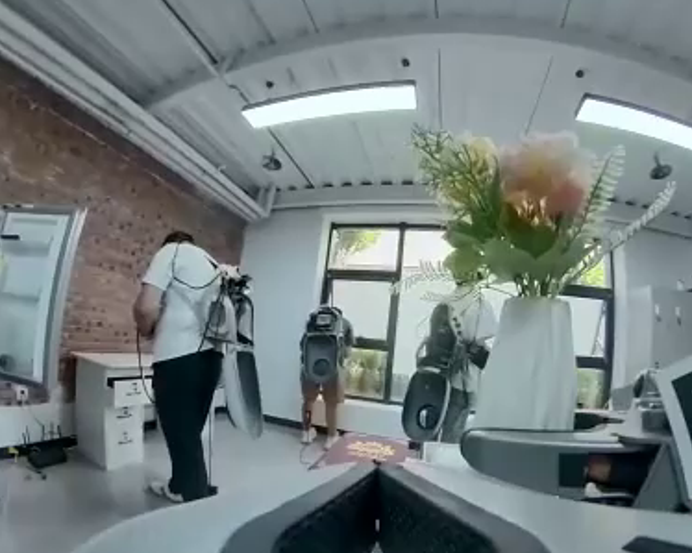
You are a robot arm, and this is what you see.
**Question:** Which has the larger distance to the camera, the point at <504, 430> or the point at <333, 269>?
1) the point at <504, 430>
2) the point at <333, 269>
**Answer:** 2) the point at <333, 269>

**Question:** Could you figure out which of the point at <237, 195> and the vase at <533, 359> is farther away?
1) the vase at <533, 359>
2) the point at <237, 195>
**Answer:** 2) the point at <237, 195>

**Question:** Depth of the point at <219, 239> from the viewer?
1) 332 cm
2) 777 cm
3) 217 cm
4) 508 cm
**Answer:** 1) 332 cm

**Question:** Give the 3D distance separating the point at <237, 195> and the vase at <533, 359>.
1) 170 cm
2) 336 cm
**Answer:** 2) 336 cm

